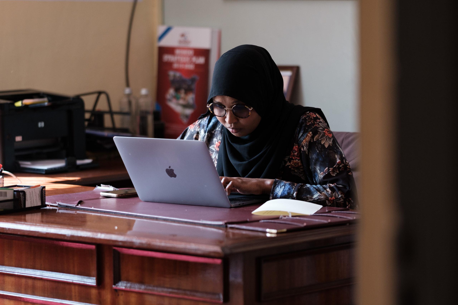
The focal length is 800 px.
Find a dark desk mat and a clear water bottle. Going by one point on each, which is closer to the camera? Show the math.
Dark desk mat: at (204, 213), depth: about 184.4 cm
Clear water bottle: at (145, 114), depth: about 332.5 cm
Depths: 184.4 < 332.5
Closer to the camera: dark desk mat
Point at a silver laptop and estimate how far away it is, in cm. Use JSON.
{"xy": [176, 172], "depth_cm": 190.0}
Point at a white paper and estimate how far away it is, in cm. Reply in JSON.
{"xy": [50, 163], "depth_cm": 266.2}
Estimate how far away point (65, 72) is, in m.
3.182
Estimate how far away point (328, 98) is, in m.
2.988
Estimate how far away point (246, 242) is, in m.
1.626
